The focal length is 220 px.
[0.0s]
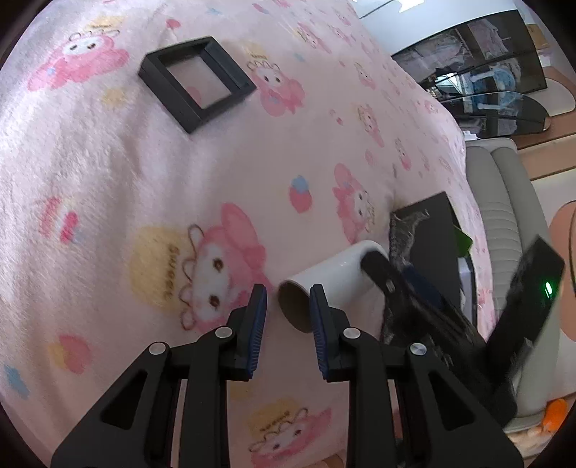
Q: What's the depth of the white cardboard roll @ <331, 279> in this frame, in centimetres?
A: 14.3
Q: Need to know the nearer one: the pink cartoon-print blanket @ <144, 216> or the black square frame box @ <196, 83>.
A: pink cartoon-print blanket
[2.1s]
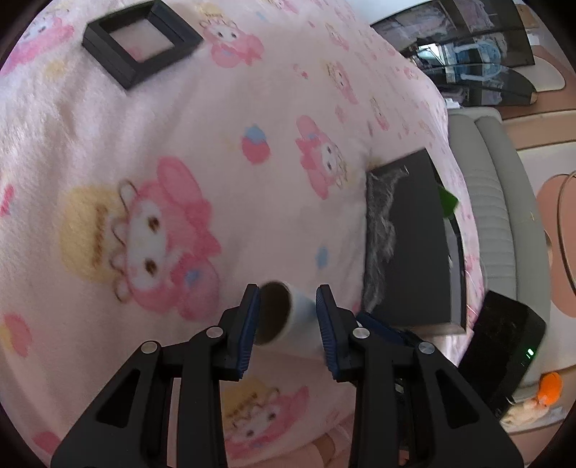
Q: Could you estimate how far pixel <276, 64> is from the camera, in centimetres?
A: 17.9
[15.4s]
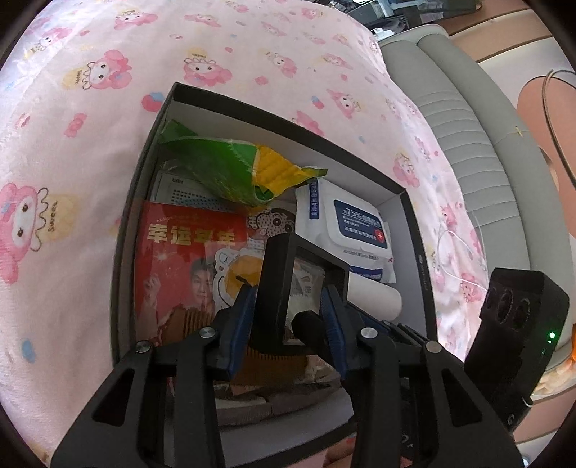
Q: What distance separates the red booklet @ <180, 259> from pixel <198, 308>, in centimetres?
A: 3.6
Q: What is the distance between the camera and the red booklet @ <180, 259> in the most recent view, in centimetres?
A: 14.4
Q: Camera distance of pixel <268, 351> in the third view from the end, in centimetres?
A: 13.3
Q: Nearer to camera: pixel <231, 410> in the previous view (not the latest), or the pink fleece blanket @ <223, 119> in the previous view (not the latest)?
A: pixel <231, 410> in the previous view (not the latest)
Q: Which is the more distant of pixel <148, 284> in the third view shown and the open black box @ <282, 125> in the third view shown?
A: open black box @ <282, 125> in the third view shown
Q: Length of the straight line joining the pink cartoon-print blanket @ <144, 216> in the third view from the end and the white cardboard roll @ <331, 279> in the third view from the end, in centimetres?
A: 11.9
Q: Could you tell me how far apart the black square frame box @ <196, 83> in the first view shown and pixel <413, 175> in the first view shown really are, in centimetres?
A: 46.3
